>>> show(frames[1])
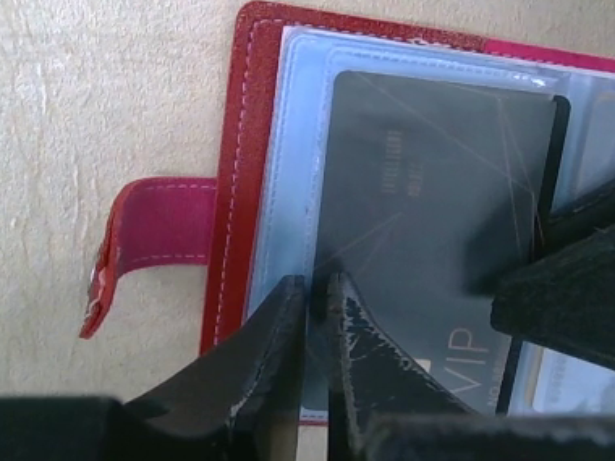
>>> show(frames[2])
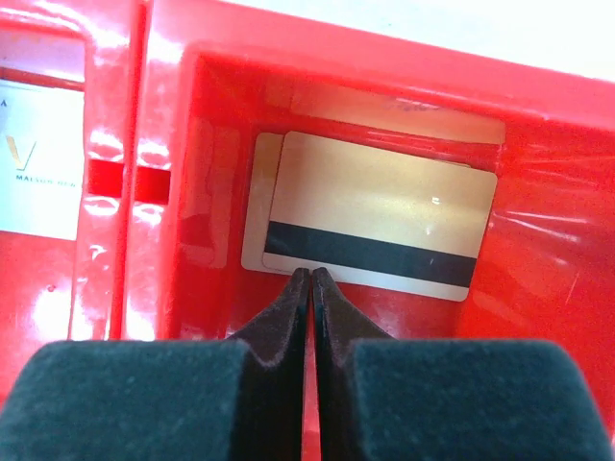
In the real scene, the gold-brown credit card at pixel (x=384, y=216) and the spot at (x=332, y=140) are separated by 3.6 cm, point to point.
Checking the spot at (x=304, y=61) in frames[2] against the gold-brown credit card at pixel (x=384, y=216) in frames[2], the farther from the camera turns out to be the gold-brown credit card at pixel (x=384, y=216) in frames[2].
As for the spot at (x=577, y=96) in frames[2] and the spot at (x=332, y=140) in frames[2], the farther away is the spot at (x=332, y=140) in frames[2].
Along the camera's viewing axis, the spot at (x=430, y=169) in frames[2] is 14.6 cm out.
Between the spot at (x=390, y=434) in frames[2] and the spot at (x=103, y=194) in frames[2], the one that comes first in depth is the spot at (x=390, y=434) in frames[2].
